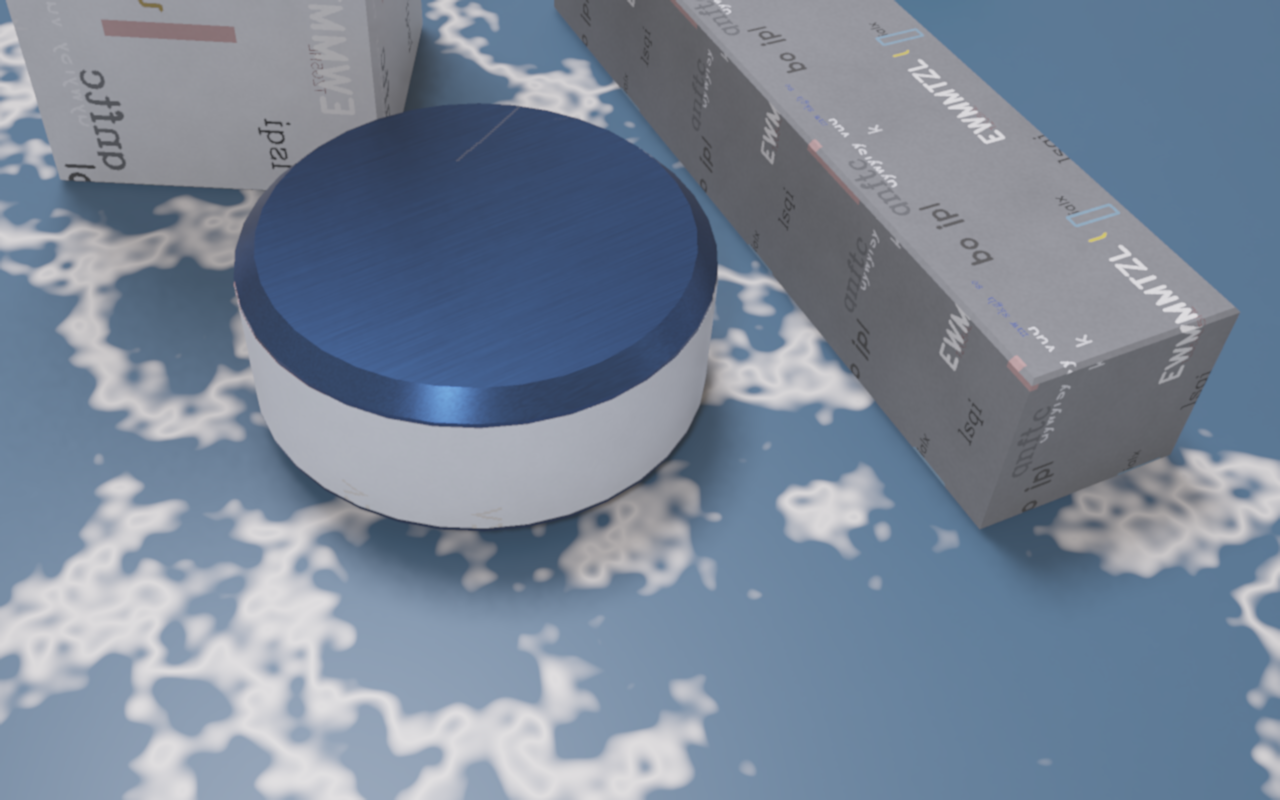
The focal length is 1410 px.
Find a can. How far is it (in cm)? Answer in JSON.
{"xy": [477, 314], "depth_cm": 23.2}
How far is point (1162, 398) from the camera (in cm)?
24.8
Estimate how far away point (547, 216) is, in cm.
25.1
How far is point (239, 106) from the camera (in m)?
0.290
